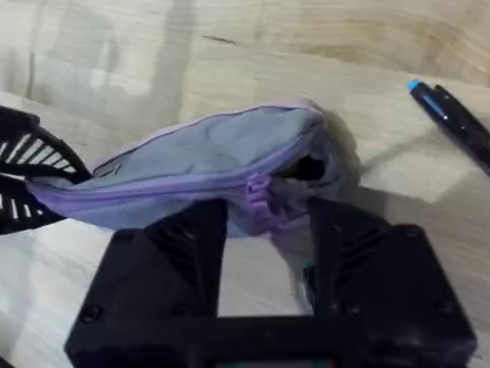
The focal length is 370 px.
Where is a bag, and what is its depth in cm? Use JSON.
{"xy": [250, 156], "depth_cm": 20.3}
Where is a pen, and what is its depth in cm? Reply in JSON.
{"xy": [449, 113], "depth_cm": 21.4}
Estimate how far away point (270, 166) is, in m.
0.199
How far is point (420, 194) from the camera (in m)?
0.230
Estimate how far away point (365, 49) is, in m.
0.240
